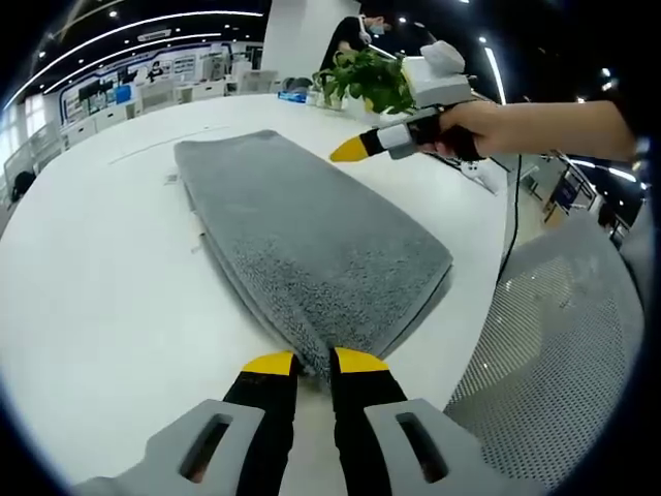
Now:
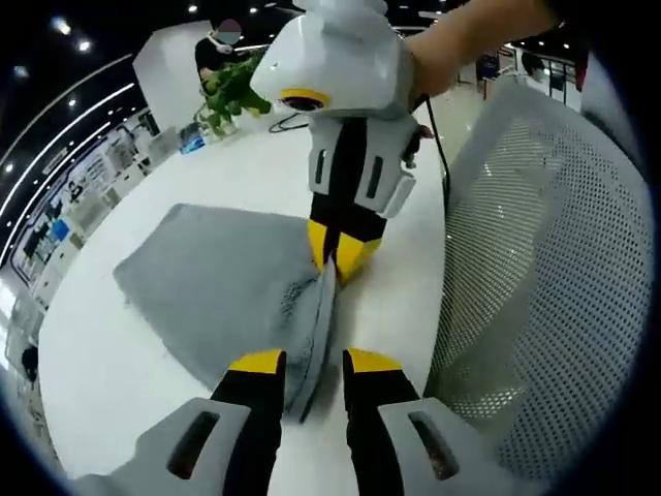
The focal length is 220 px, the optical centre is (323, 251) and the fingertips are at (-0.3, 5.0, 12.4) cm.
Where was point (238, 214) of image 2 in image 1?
[336, 172]
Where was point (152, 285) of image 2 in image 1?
[211, 177]
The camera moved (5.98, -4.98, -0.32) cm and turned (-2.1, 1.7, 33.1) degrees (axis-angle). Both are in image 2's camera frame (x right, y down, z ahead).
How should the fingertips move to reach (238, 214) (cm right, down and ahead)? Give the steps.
In image 1: (336, 172)
Lens distortion: too large to triangulate
Depth by eye ≈ 26.7 cm
Right of the camera ≈ -11.1 cm
Down from the camera ≈ -4.8 cm
From the fingertips = (right, down, depth) − fingertips = (-11.1, -4.8, 26.7) − (-0.3, 5.0, 12.4) = (-10.8, -9.8, 14.3) cm
Between the fingers? no
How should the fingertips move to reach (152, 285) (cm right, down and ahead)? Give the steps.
In image 1: (211, 177)
Lens distortion: too large to triangulate
Depth by eye ≈ 21.1 cm
Right of the camera ≈ -21.5 cm
Down from the camera ≈ 4.3 cm
From the fingertips = (right, down, depth) − fingertips = (-21.5, 4.3, 21.1) − (-0.3, 5.0, 12.4) = (-21.2, -0.7, 8.7) cm
Between the fingers? no
